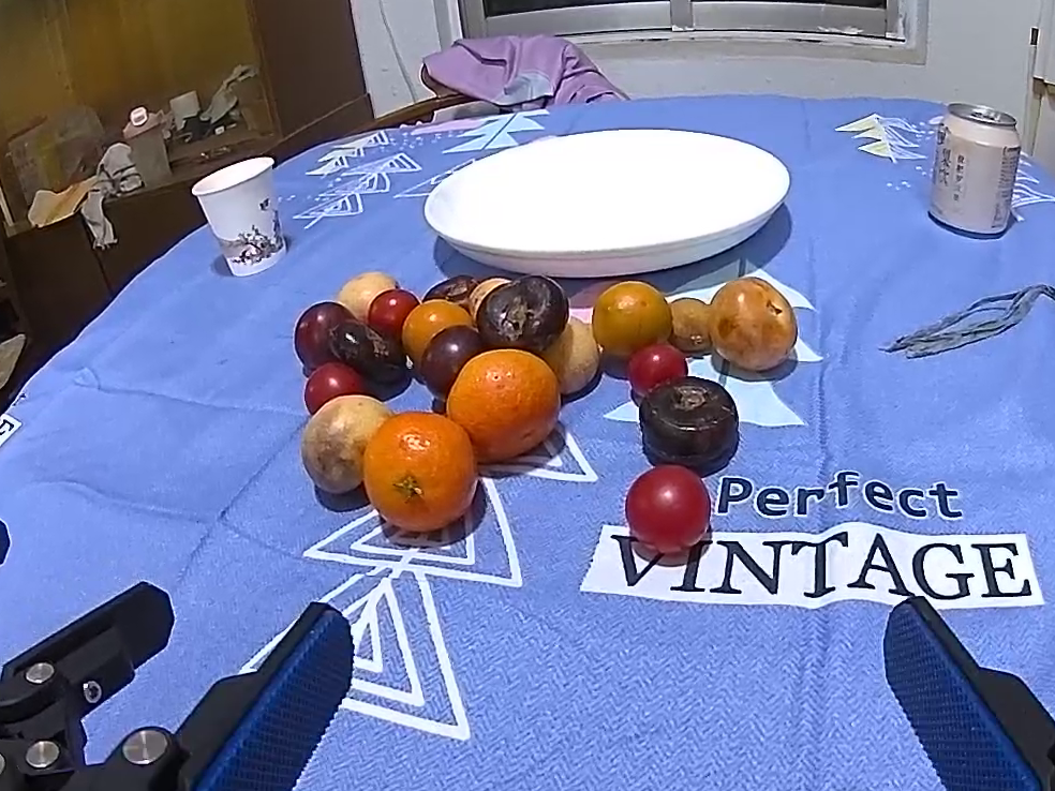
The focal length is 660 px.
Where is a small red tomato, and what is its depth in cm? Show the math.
Location: (669, 509)
Edges: (667, 464), (667, 553)
Size in pixels = 553 - 464 = 89 px
Actual size ~ 3.1 cm
Distance = focal length * actual size / size in pixels = 660 * 3.1 / 89 = 23.0 cm
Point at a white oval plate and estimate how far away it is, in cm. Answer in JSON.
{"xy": [592, 204], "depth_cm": 47.7}
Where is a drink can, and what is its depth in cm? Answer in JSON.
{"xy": [979, 146], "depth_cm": 38.0}
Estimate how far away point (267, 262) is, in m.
0.477
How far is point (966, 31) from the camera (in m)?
1.196
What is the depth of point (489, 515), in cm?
25.8
